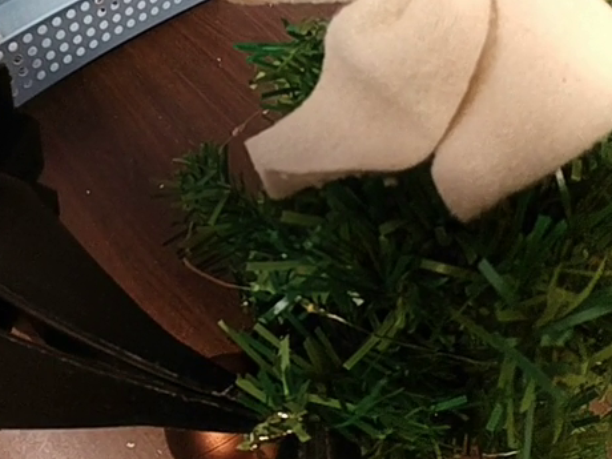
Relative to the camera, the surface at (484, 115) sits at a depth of 7.0 centimetres.
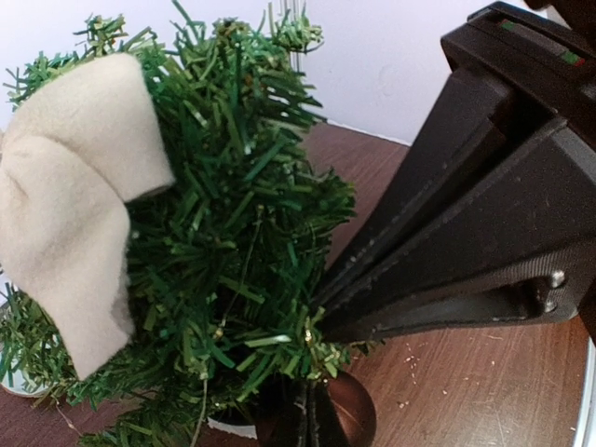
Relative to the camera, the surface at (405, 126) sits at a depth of 65.4 centimetres.
